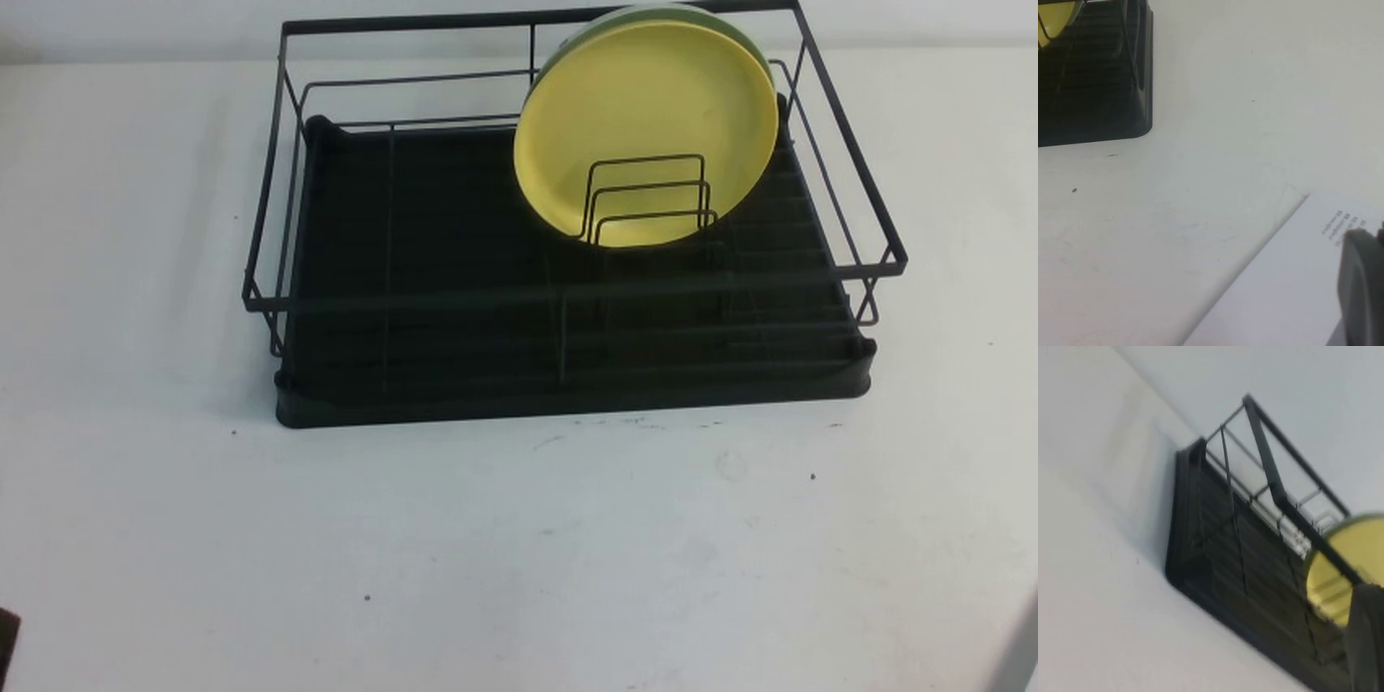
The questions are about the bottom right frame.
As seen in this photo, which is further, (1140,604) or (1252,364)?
(1252,364)

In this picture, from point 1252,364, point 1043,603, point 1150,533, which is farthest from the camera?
point 1252,364

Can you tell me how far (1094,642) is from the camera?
0.961 feet

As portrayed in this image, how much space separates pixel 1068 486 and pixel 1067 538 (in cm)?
6.6

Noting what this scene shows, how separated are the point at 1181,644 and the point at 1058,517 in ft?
0.472

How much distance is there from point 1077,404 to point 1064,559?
255mm

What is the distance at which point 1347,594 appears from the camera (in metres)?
0.603

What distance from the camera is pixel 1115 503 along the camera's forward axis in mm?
437

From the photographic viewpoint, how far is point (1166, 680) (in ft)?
1.048

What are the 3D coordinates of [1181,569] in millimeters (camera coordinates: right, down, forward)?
(-28, 48, 415)

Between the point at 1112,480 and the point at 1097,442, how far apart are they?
0.190 feet

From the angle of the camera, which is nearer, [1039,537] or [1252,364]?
[1039,537]

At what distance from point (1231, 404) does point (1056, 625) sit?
558 mm

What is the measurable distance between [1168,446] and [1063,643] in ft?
1.467

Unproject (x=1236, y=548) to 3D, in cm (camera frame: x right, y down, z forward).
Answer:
(3.0, 3.5, 51.3)

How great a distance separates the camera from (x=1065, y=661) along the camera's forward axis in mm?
265

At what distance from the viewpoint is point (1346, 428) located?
0.761 m

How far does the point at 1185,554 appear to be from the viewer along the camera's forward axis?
0.432 m

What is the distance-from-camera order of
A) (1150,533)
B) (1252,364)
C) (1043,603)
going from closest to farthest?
(1043,603), (1150,533), (1252,364)

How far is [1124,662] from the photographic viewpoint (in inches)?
11.84

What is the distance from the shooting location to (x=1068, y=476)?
40.5cm

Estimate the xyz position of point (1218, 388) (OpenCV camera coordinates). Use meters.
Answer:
(0.013, -0.219, 0.740)
